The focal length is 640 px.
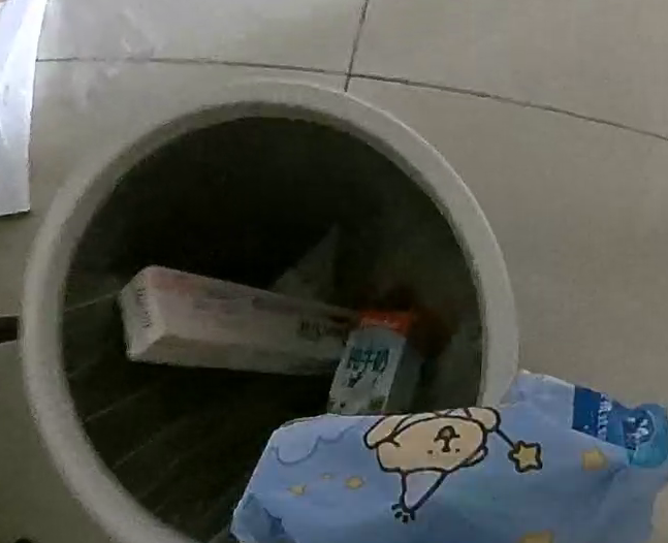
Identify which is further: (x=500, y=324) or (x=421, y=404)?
(x=421, y=404)

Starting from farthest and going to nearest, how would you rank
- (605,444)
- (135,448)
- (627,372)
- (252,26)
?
1. (252,26)
2. (627,372)
3. (135,448)
4. (605,444)

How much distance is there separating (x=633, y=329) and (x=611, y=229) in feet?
0.281

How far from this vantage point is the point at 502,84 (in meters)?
0.518

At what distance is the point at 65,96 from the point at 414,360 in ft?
1.515

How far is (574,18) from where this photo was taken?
50.4 centimetres

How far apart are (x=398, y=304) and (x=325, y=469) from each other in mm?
355

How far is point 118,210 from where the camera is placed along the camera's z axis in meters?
0.329

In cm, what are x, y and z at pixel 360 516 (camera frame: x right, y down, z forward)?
(0.3, 3.1, 7.8)

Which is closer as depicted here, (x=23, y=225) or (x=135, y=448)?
(x=135, y=448)

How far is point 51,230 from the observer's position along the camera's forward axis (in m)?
0.306

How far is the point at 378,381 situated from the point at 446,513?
13.38 inches

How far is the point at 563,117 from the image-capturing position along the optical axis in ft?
1.659

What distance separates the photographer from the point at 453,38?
0.528 meters

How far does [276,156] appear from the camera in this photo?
344 millimetres

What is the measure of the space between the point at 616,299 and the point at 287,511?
1.555ft

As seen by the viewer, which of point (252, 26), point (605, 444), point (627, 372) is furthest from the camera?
point (252, 26)

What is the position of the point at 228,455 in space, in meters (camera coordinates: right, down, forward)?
(-0.068, 0.114, 0.386)

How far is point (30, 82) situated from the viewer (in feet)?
2.015

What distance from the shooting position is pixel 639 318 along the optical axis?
1.597 feet

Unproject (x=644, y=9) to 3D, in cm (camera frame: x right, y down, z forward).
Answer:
(26.6, -24.5, 49.0)

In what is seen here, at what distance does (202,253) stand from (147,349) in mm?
95

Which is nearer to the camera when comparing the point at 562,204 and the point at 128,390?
the point at 128,390
